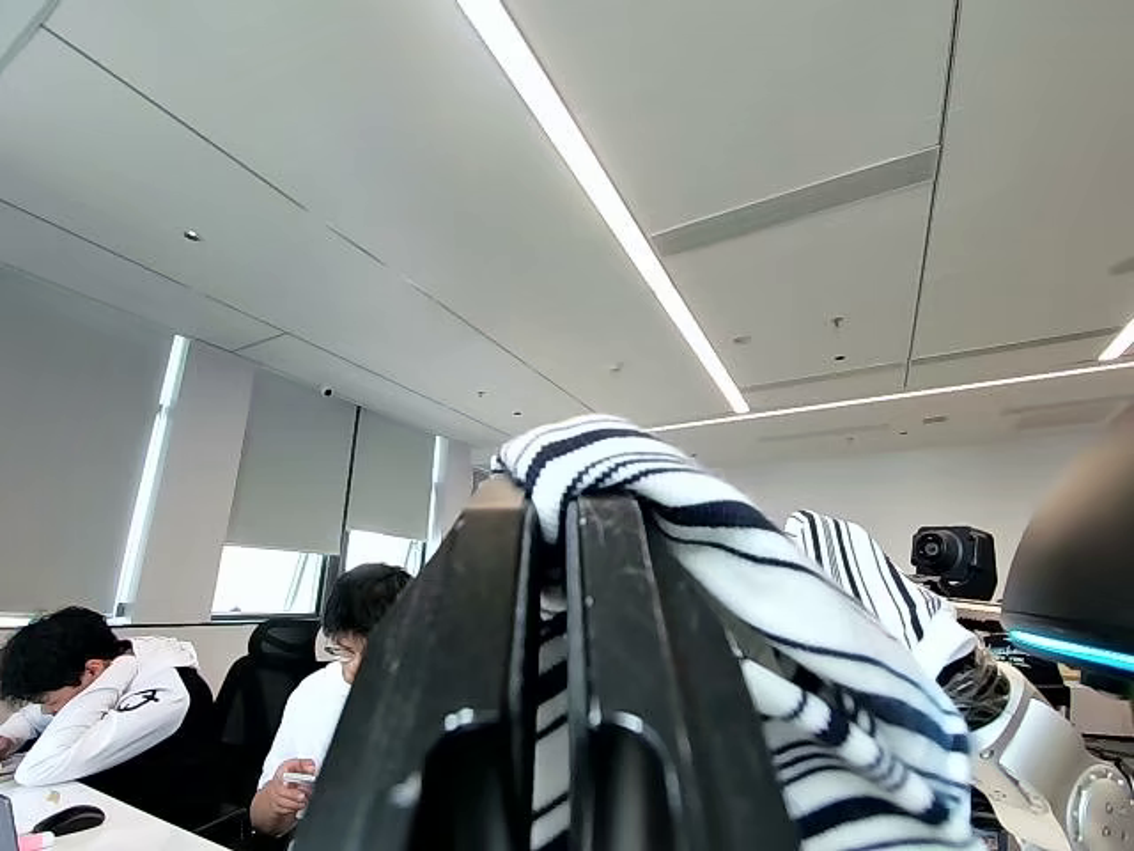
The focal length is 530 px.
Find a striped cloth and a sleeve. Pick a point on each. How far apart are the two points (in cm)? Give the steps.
Striped cloth: at (869, 743), depth ~ 9.0 cm
Sleeve: at (116, 718), depth ~ 118.9 cm
Difference across the image ~ 119.5 cm
Depth difference = 118.9 - 9.0 = 109.9 cm
Total distance = sqrt(difference across the image**2 + depth difference**2) = sqrt(119.5**2 + 109.9**2) = 162.4 cm
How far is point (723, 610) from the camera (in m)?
0.086
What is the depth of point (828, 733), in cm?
8.7
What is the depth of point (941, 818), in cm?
9.2
